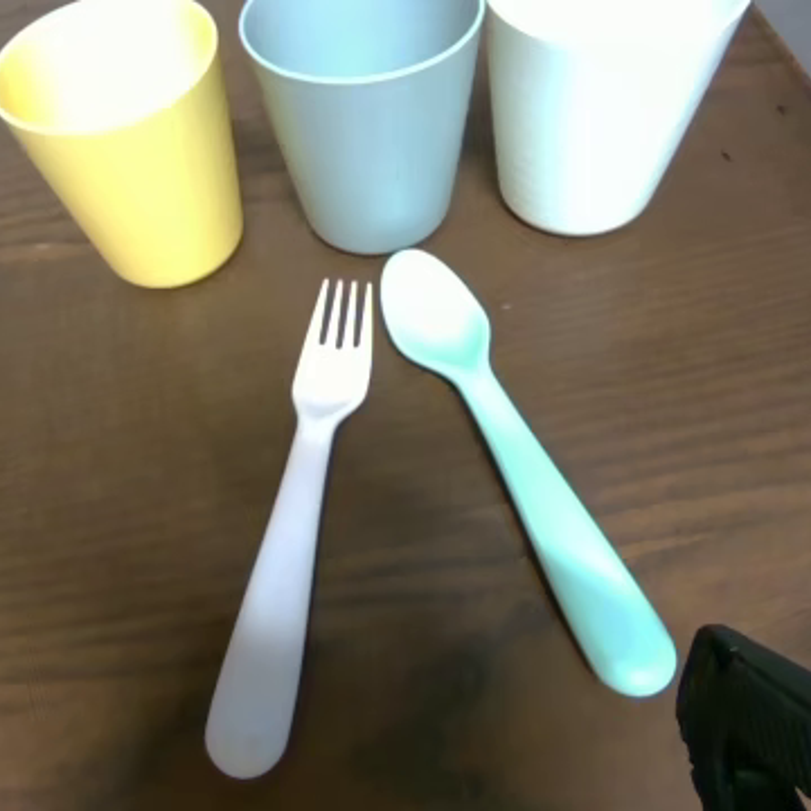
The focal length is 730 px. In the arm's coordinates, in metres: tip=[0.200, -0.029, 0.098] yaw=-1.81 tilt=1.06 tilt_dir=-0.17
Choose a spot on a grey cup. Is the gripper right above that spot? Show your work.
Grey cup: at (397, 113)
Spot straight below the gripper: (370, 780)
Offset right in the picture ~ 0.018 m
Offset up in the picture ~ 0.173 m
Picture right, in the arm's axes = (cos(yaw), sin(yaw)) = (cos(-1.81), sin(-1.81)) = (-0.237, -0.972)
Picture up, in the arm's axes = (-sin(yaw), cos(yaw)) = (0.972, -0.237)
Move = offset right * picture right + offset up * picture up = 0.018 * (-0.237, -0.972) + 0.173 * (0.972, -0.237) = (0.164, -0.058) m
Target = tip + move = (0.200, -0.029) + (0.164, -0.058) = (0.364, -0.087) m
Length of the move = sqrt(0.164**2 + (-0.058)**2) = 0.174 m
Lined up (within 0.02 m)? 0.174 >= 0.02, so no
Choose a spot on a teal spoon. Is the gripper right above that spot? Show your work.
Teal spoon: at (438, 323)
Spot straight below the gripper: (370, 780)
Offset right in the picture ~ 0.028 m
Offset up in the picture ~ 0.141 m
Picture right, in the arm's axes = (cos(yaw), sin(yaw)) = (cos(-1.81), sin(-1.81)) = (-0.237, -0.972)
Picture up, in the arm's axes = (-sin(yaw), cos(yaw)) = (0.972, -0.237)
Move = offset right * picture right + offset up * picture up = 0.028 * (-0.237, -0.972) + 0.141 * (0.972, -0.237) = (0.130, -0.061) m
Target = tip + move = (0.200, -0.029) + (0.130, -0.061) = (0.330, -0.090) m
Length of the move = sqrt(0.130**2 + (-0.061)**2) = 0.144 m
Lined up (within 0.02 m)? 0.144 >= 0.02, so no
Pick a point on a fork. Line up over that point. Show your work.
Fork: at (253, 706)
Spot straight below the gripper: (370, 780)
Offset right in the picture ~ -0.030 m
Offset up in the picture ~ 0.017 m
Picture right, in the arm's axes = (cos(yaw), sin(yaw)) = (cos(-1.81), sin(-1.81)) = (-0.237, -0.972)
Picture up, in the arm's axes = (-sin(yaw), cos(yaw)) = (0.972, -0.237)
Move = offset right * picture right + offset up * picture up = -0.030 * (-0.237, -0.972) + 0.017 * (0.972, -0.237) = (0.024, 0.025) m
Target = tip + move = (0.200, -0.029) + (0.024, 0.025) = (0.224, -0.004) m
Length of the move = sqrt(0.024**2 + 0.025**2) = 0.035 m
Lined up before the move (within 0.02 m)? 0.035 >= 0.02, so no
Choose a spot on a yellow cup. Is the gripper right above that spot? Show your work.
Yellow cup: at (107, 88)
Spot straight below the gripper: (370, 780)
Offset right in the picture ~ -0.086 m
Offset up in the picture ~ 0.221 m
Picture right, in the arm's axes = (cos(yaw), sin(yaw)) = (cos(-1.81), sin(-1.81)) = (-0.237, -0.972)
Picture up, in the arm's axes = (-sin(yaw), cos(yaw)) = (0.972, -0.237)
Move = offset right * picture right + offset up * picture up = -0.086 * (-0.237, -0.972) + 0.221 * (0.972, -0.237) = (0.235, 0.031) m
Target = tip + move = (0.200, -0.029) + (0.235, 0.031) = (0.435, 0.002) m
Length of the move = sqrt(0.235**2 + 0.031**2) = 0.237 m
Lined up (within 0.02 m)? 0.237 >= 0.02, so no
